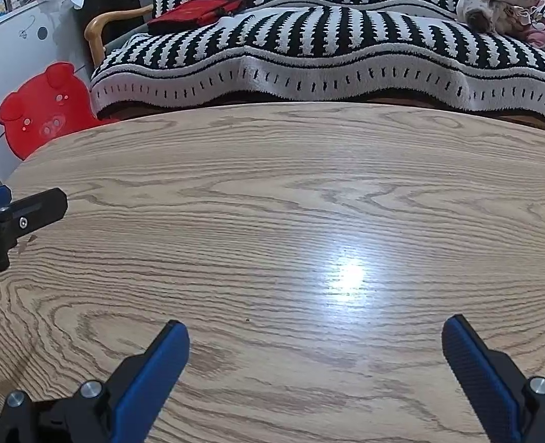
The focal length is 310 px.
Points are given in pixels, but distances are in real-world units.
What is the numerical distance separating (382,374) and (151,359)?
15.3cm

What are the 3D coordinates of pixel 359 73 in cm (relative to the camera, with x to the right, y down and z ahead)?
(21.0, -38.1, 71.2)

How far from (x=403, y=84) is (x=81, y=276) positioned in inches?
31.13

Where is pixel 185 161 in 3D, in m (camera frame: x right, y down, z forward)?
(-0.110, -0.075, 0.378)

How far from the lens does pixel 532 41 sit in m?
0.58

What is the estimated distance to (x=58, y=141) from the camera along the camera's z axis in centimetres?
54.0

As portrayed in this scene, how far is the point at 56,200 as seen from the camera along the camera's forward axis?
150mm

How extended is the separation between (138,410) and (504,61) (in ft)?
3.08

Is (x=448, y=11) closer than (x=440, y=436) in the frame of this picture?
No

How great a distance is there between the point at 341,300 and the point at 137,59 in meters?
0.95

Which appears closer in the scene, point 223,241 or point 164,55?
point 223,241

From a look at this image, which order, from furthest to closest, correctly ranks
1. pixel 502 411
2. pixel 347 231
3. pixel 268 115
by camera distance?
pixel 268 115
pixel 347 231
pixel 502 411

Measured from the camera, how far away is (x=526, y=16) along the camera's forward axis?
0.57 meters

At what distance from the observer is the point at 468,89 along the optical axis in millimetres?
639

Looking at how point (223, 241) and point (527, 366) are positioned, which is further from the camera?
point (223, 241)

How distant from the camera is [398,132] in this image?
360 millimetres

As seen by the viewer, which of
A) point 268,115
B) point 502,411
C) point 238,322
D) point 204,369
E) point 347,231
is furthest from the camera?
point 268,115

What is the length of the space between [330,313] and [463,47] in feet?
2.55

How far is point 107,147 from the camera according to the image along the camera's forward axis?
457 millimetres

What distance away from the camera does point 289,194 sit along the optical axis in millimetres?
308

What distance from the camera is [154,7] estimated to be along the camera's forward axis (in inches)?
43.27

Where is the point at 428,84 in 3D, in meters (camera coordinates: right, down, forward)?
(0.388, -0.360, 0.679)

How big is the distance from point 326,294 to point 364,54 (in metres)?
0.68
